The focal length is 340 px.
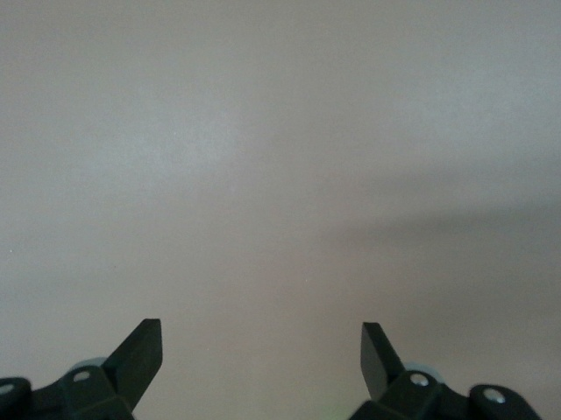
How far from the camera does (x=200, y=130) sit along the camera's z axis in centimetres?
58.1

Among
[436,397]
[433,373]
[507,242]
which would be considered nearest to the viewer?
[436,397]

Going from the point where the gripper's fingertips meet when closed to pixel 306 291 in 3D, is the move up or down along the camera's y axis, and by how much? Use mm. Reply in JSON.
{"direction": "down", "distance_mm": 80}

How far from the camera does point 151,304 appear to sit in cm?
63.1

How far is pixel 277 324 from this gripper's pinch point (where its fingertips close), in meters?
0.486

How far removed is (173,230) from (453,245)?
49.9 centimetres

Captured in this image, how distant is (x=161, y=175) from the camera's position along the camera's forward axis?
0.594 meters

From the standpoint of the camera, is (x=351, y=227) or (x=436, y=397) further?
(x=351, y=227)

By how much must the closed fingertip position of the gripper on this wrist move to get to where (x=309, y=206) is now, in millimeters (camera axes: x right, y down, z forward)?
(57, -74, 431)

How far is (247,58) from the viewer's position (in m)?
0.561

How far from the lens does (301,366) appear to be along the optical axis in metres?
0.641

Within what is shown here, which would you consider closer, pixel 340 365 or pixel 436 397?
pixel 436 397

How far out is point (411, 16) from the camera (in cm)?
54.4

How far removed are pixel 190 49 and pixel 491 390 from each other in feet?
1.989

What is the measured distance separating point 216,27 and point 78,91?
26.1 centimetres

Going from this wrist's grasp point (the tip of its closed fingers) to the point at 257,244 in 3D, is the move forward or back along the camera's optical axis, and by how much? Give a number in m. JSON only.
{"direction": "forward", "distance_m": 0.443}

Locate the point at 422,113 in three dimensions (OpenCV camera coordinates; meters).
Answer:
(0.232, -0.169, 0.566)

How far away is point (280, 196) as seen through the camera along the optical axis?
0.594 m

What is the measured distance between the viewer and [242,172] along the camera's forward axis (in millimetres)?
589

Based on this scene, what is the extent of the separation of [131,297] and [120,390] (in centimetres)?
57.0

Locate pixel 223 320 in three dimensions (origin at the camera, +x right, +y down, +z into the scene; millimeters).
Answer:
(-110, 199, 631)

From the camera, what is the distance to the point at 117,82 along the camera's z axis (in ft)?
1.880

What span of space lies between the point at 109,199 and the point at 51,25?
302 mm

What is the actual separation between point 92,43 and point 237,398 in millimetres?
692

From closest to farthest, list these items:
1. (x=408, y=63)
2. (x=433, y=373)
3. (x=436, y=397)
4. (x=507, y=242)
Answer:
1. (x=436, y=397)
2. (x=408, y=63)
3. (x=507, y=242)
4. (x=433, y=373)

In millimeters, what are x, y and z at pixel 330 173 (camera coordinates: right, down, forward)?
(82, -69, 585)

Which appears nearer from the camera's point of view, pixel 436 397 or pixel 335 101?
pixel 436 397
